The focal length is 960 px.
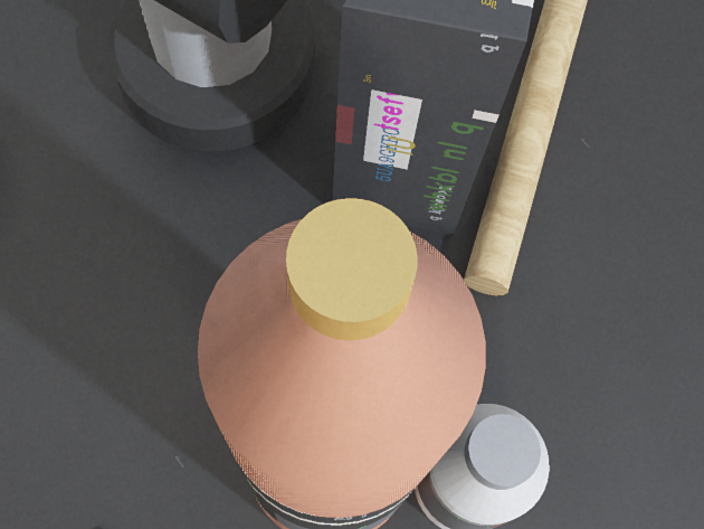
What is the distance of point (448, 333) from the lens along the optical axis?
0.874 feet

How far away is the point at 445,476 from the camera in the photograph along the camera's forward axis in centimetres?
42.7

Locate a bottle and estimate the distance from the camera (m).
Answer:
(340, 367), 0.241 m

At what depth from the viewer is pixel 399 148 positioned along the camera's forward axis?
0.47 meters

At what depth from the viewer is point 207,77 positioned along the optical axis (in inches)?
21.09

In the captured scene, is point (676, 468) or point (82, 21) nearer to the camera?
point (676, 468)

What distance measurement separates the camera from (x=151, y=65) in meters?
0.55

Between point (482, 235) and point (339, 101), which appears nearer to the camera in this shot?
point (339, 101)

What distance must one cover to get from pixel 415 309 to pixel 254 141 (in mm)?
339

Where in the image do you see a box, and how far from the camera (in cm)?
[428,63], 39.4 cm

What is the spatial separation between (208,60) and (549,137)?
0.20 m

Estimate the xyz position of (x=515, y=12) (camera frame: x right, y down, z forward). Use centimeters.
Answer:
(6.3, -9.6, 37.0)

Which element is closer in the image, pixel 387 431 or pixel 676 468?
pixel 387 431

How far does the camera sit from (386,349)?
0.24 m

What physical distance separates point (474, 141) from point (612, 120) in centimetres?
17.5

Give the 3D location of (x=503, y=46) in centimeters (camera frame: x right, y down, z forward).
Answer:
(5.8, -8.4, 37.3)

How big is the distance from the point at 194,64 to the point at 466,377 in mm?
305

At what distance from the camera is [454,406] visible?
0.909ft

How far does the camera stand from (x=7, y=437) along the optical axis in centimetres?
50.9
